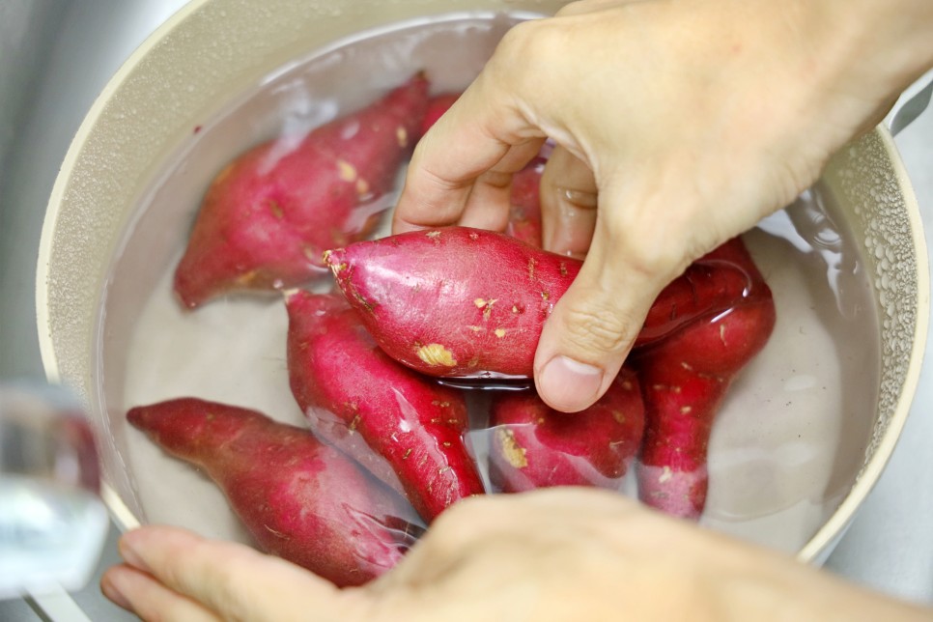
required jaw opening for the red sweet potato at <493, 296>	4.2 centimetres
the red sweet potato at <493, 296> span	11.8 centimetres
the red sweet potato at <493, 296> z distance from camera	34.7 centimetres
